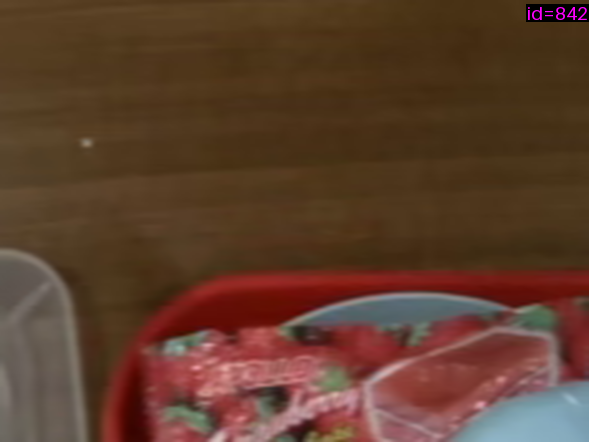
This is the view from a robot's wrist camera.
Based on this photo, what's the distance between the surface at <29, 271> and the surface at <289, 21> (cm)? Approximately 13.2 cm.
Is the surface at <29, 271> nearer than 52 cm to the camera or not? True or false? True.
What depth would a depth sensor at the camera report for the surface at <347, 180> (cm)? Approximately 29.2 cm.
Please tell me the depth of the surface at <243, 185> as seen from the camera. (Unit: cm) Approximately 28.7 cm.
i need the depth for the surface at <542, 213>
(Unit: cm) Approximately 29.6 cm.
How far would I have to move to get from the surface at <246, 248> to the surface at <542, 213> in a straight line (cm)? Approximately 10.5 cm.
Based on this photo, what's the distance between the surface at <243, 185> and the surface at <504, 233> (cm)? Approximately 9.2 cm.
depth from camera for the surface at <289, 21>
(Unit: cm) Approximately 30.7 cm.
